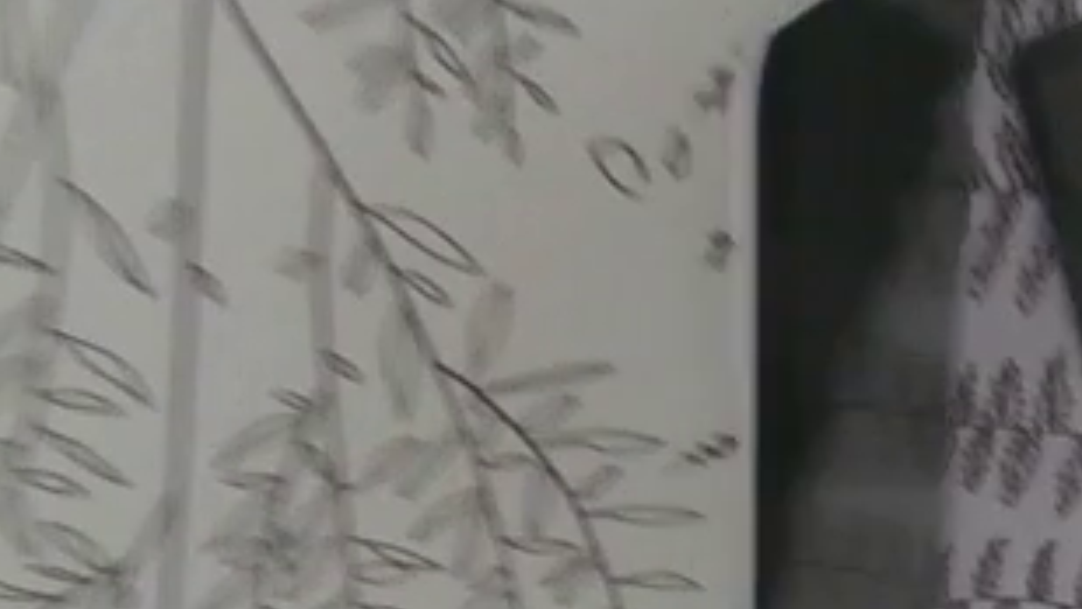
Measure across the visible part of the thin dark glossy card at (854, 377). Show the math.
Real size ≈ 1.7 cm
Endpoints: (758, 372), (951, 382)
Size in pixels = √((951 − 758)² + (382 − 372)²) = 193 px
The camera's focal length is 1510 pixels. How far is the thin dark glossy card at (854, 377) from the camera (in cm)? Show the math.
Depth = focal length × real size / size in pixels = 1510 × 1.7 / 193 = 13.3 cm
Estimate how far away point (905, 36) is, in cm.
11.4
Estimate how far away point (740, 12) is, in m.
0.11
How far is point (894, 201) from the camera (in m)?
0.12
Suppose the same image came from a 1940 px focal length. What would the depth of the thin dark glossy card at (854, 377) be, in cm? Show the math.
Depth = focal length × real size / size in pixels = 1940 × 1.7 / 193 = 17.1 cm
